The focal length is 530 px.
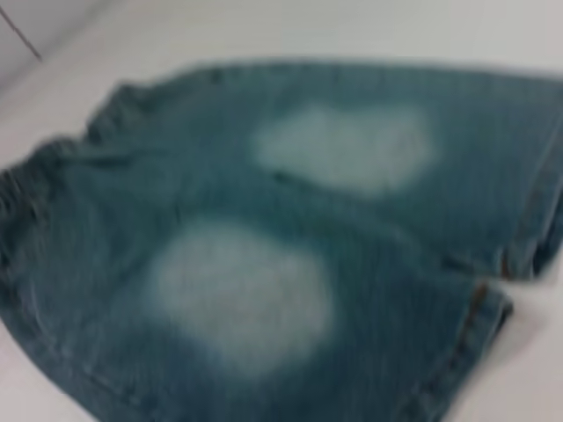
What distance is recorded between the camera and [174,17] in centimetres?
80.1

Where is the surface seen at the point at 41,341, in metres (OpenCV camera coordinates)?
(-0.198, 0.104, 0.434)

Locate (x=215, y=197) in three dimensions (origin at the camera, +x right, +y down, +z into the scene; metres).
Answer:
(-0.061, -0.013, 0.447)

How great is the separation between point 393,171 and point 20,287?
357 millimetres

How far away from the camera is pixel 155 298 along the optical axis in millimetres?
409

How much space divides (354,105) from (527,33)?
0.150m

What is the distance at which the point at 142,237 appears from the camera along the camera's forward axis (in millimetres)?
466

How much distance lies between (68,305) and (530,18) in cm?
45.7

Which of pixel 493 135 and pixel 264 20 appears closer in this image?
pixel 493 135

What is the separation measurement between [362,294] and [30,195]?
0.431 meters

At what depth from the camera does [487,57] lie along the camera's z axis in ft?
1.447

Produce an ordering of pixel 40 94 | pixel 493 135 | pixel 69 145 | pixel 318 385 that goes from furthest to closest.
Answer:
pixel 40 94 → pixel 69 145 → pixel 493 135 → pixel 318 385

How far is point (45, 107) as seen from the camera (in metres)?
0.766

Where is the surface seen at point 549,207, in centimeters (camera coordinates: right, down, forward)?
(15.6, -0.3, 32.0)

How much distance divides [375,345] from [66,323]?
10.29 inches

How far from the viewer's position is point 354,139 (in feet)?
1.439

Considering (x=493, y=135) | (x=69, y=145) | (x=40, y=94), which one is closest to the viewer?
(x=493, y=135)

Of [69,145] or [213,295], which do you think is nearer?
[213,295]

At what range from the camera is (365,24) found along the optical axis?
22.03 inches

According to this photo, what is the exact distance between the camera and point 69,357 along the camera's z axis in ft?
1.330

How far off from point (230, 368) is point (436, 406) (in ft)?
0.421

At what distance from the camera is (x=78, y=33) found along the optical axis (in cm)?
93.3

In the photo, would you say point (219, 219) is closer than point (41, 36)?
Yes
